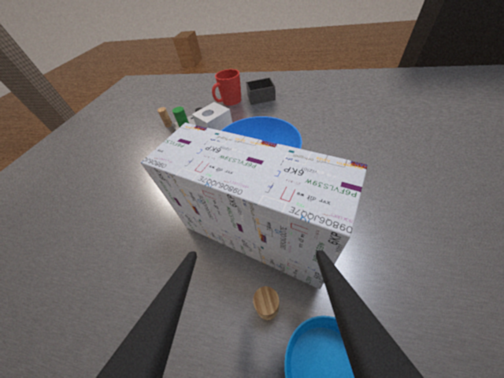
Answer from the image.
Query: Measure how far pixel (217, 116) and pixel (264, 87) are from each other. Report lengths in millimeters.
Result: 247
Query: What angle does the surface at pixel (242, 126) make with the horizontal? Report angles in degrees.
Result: 65
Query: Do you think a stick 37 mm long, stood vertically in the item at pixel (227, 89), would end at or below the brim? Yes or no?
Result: Yes.
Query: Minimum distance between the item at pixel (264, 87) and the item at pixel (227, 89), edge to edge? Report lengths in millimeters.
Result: 19
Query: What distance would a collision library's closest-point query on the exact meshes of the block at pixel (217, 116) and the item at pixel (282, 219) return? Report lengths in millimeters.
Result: 175
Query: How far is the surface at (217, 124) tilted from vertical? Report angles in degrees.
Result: 0
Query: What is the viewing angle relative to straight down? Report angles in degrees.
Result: 40
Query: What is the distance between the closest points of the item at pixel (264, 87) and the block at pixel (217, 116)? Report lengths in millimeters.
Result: 111
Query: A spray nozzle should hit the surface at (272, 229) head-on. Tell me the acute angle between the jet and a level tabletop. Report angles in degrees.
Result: 0
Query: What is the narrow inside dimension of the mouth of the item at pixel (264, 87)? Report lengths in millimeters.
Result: 60
